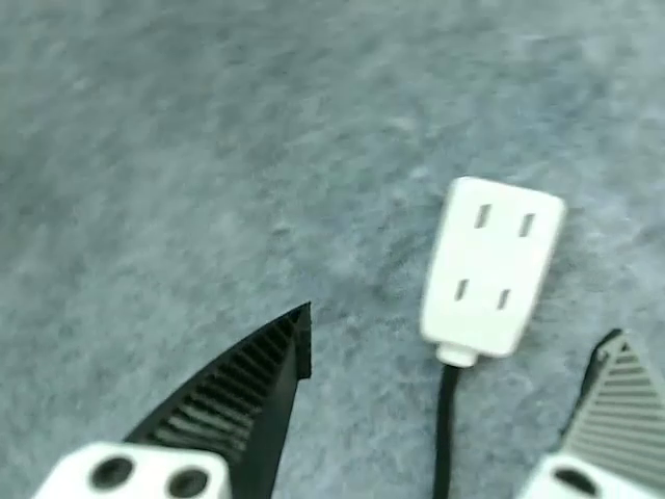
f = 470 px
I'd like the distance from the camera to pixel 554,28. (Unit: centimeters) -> 13.8cm
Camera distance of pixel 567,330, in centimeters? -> 14.8cm
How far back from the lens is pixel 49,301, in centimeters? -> 17.1cm
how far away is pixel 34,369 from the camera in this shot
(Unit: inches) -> 6.9in
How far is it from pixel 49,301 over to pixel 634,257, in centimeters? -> 19.6cm
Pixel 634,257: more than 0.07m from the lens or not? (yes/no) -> Yes
